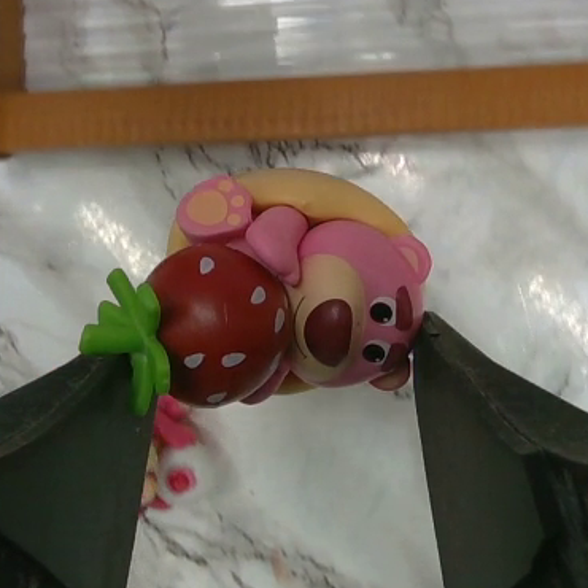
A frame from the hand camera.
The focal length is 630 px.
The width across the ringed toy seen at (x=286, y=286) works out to 6.5 centimetres.
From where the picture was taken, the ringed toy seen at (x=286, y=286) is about 12.8 centimetres away.
